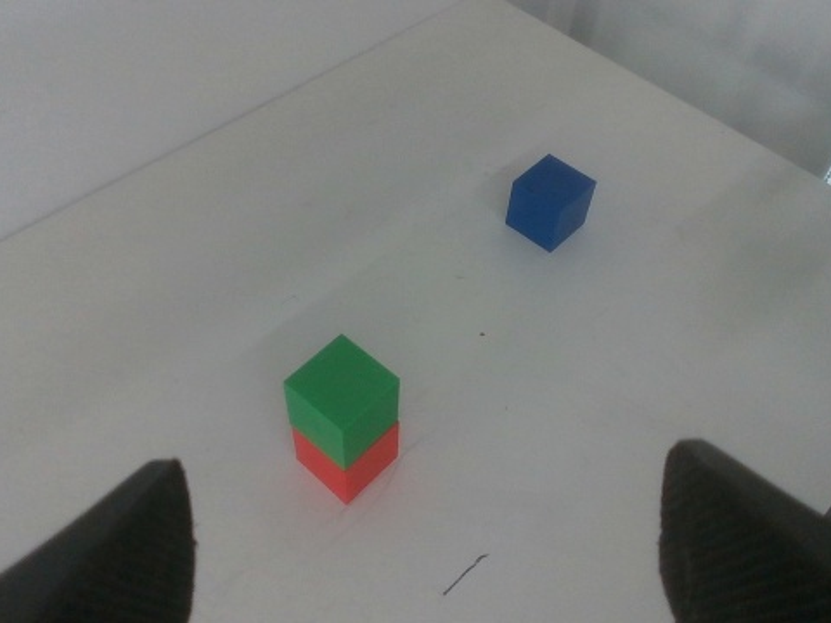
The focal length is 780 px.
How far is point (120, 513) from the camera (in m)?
0.097
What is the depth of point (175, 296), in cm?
65.5
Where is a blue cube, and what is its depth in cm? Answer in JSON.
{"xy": [553, 189], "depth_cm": 64.9}
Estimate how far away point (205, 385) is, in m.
0.602
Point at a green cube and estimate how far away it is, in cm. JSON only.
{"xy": [341, 390], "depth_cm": 46.2}
